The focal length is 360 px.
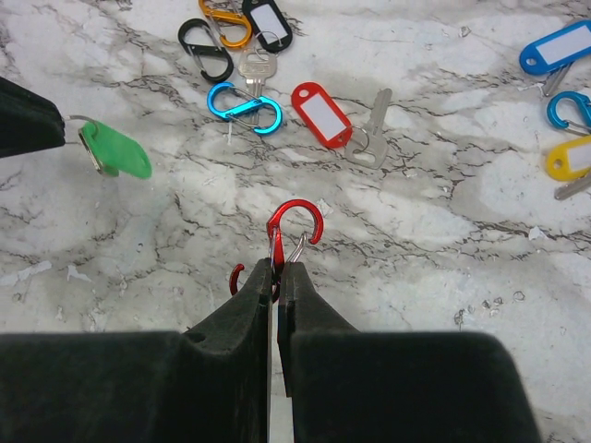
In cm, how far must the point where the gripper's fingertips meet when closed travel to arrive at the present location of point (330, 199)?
8.1

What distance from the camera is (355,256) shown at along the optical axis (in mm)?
213

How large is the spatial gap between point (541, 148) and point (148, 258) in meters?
0.25

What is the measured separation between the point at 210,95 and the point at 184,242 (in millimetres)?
94

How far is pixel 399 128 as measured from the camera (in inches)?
8.75

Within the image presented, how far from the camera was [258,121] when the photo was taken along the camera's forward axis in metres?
0.23

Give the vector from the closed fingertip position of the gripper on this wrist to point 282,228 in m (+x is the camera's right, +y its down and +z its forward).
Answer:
(-0.002, -0.015, 0.069)

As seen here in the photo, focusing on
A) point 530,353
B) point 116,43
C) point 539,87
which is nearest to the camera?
point 530,353

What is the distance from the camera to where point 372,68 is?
22.9cm

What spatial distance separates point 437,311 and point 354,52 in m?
0.17

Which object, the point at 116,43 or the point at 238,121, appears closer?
the point at 238,121

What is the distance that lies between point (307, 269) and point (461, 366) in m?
0.18

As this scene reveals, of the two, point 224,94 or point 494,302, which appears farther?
point 224,94

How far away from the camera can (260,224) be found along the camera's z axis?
0.22m

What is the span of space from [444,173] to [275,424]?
172mm

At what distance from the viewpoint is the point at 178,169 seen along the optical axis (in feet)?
0.75

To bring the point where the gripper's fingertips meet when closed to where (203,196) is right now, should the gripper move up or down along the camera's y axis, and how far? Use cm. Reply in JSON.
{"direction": "up", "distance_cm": 3.5}

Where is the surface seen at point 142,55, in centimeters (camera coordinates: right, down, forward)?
(-10.4, -11.3, 24.3)

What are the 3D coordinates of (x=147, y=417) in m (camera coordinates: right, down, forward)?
(-0.012, 0.016, 0.029)

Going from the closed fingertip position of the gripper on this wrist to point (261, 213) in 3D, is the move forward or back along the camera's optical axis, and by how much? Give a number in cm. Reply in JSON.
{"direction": "forward", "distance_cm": 7.1}

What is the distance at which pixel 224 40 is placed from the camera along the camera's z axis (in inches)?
9.22

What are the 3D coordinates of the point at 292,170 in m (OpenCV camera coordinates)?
(-0.003, -0.032, 0.223)

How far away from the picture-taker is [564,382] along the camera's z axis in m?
0.19

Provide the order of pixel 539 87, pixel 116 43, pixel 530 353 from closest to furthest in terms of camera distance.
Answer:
pixel 530 353
pixel 539 87
pixel 116 43

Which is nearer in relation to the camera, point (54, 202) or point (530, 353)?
point (530, 353)

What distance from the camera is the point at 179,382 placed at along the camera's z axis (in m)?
0.03

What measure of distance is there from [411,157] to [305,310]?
0.16 metres
